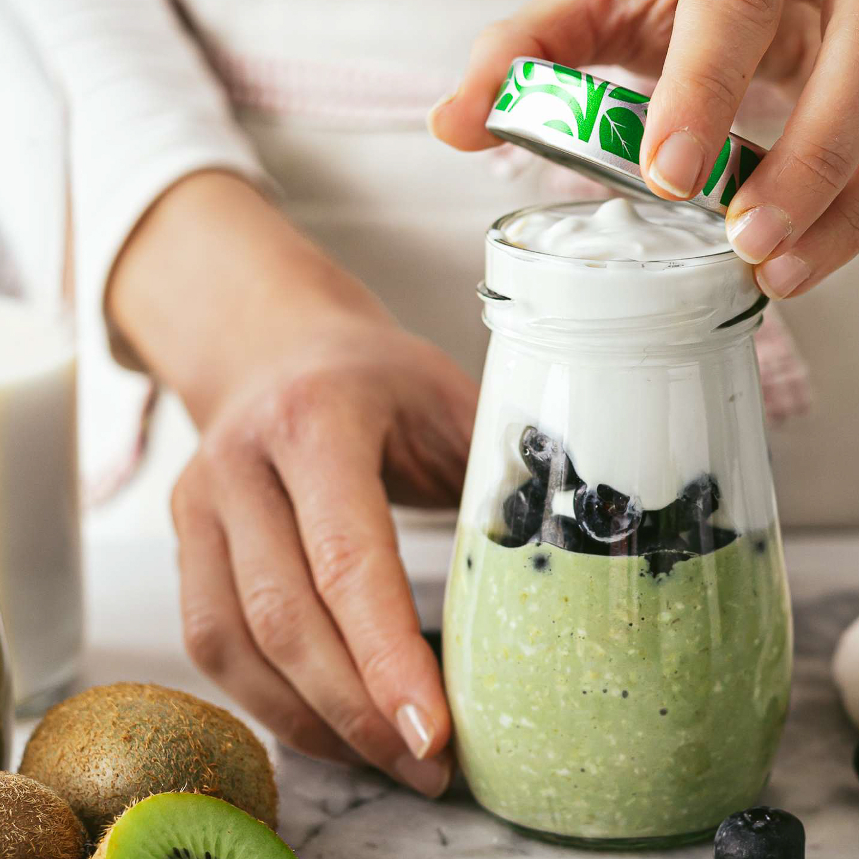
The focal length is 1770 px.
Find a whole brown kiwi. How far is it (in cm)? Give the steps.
Position in the image: (145, 754)
Opposite edges: (28, 742), (269, 763)
Apparent size = sqrt((269 - 28)^2 + (763 - 742)^2) = 242 px
Physical size ≈ 5.4 cm
Depth = focal length * physical size / apparent size = 1770 * 5.4 / 242 = 39.5 cm
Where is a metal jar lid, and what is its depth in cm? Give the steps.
Position in the image: (598, 130)
Opposite edges: (497, 94), (742, 184)
Apparent size = sqrt((742 - 497)^2 + (184 - 94)^2) = 261 px
Physical size ≈ 5.5 cm
Depth = focal length * physical size / apparent size = 1770 * 5.5 / 261 = 37.3 cm
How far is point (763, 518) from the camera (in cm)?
41.1
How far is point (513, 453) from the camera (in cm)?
40.3
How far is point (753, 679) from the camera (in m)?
0.412
